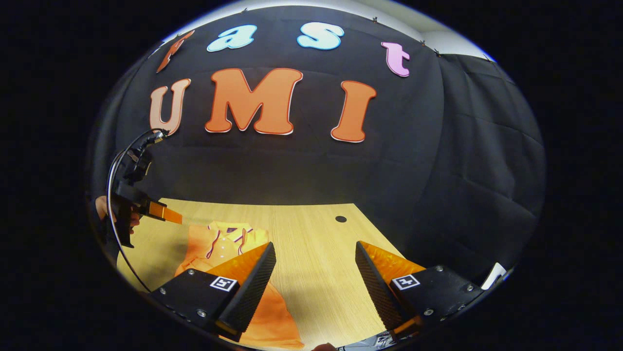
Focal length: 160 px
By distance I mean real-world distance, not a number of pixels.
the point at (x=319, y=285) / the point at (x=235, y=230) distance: 35 centimeters
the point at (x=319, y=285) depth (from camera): 31 centimeters
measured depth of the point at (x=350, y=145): 63 centimeters
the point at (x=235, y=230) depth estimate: 48 centimeters
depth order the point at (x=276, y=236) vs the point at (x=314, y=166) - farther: the point at (x=314, y=166)
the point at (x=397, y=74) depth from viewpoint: 49 centimeters
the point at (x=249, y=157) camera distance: 58 centimeters
